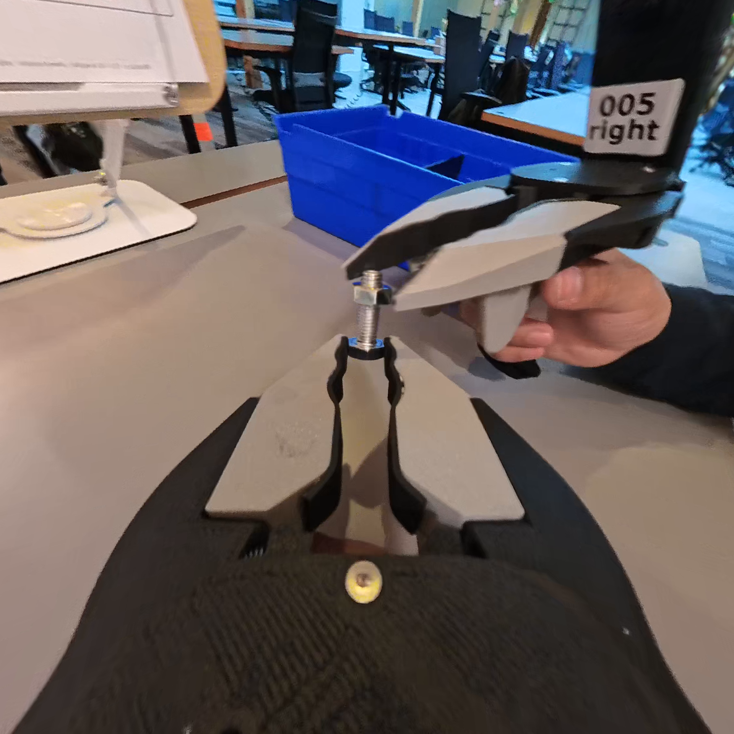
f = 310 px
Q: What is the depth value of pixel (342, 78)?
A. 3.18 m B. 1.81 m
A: A
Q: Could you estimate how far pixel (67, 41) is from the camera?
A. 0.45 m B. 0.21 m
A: B
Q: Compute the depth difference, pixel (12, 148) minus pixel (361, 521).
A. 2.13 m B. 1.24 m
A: A
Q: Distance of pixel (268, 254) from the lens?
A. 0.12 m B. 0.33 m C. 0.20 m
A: B
